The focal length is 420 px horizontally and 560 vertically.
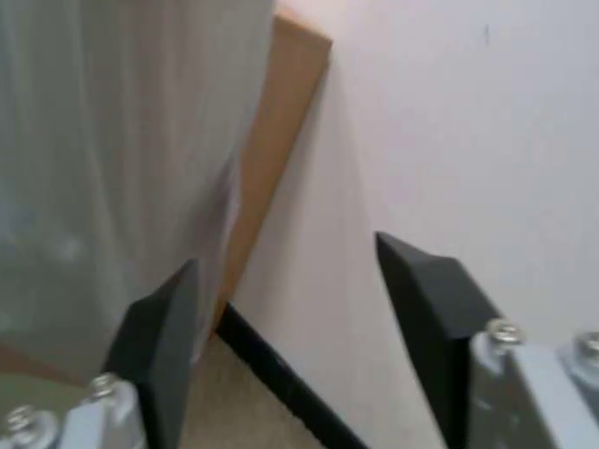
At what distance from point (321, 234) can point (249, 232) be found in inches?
4.51

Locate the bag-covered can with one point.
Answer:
(65, 116)

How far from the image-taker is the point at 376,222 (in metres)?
0.645

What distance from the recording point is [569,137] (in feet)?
1.789

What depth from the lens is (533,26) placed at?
1.775 feet

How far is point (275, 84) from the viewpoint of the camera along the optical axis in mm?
498

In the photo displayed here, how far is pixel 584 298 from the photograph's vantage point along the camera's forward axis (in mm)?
566

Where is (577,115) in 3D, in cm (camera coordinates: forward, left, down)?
(53.9, -33.8, -10.1)

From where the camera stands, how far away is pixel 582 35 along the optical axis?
52.5cm

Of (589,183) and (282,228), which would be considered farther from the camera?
(282,228)

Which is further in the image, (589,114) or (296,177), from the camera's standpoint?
(296,177)

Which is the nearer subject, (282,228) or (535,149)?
(535,149)

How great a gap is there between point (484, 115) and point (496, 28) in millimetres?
83

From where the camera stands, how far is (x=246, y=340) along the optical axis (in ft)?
2.501

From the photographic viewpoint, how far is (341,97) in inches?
25.14

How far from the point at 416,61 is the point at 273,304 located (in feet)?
1.215

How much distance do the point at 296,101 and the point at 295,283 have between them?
0.240 metres

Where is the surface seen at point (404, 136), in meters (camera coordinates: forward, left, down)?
(0.615, -0.149, -0.095)
